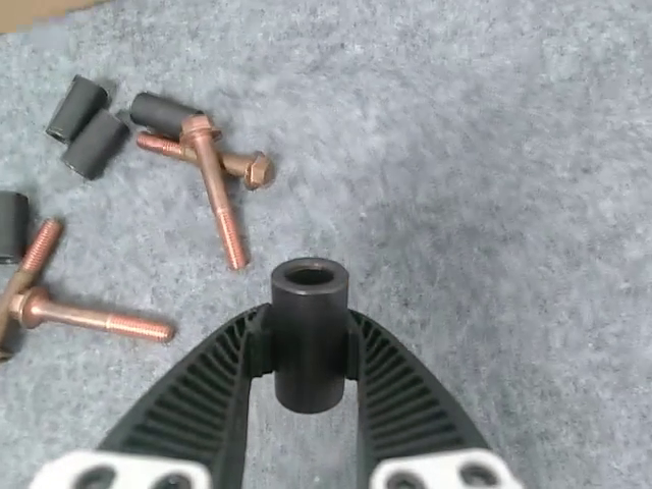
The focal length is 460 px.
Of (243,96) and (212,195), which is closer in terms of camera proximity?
(212,195)

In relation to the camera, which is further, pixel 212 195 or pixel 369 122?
pixel 369 122

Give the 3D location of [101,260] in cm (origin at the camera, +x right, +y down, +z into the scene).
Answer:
(-11.9, 0.8, 23.5)

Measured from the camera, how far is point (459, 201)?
0.764 feet

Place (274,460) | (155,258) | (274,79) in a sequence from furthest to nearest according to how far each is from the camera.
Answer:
(274,79)
(155,258)
(274,460)

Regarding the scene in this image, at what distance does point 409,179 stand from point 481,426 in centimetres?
12.2

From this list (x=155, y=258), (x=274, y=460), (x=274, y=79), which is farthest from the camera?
(x=274, y=79)

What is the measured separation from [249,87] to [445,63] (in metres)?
0.109

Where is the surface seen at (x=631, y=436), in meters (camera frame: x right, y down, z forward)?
(0.131, 0.085, 0.203)

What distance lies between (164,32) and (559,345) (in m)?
0.269

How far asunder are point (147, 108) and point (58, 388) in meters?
0.144

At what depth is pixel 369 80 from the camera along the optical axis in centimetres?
25.1

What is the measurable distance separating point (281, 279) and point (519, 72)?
0.653 feet

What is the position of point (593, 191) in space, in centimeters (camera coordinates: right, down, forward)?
(12.9, -2.7, 23.2)

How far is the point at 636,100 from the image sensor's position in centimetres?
24.2

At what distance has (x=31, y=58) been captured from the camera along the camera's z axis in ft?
0.876

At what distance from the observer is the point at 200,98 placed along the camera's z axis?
0.254 meters

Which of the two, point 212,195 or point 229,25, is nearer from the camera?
point 212,195

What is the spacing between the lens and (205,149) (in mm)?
225

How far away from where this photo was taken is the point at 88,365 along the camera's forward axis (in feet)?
0.729

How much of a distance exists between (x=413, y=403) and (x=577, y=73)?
228mm

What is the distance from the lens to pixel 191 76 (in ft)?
0.846

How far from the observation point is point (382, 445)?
84mm
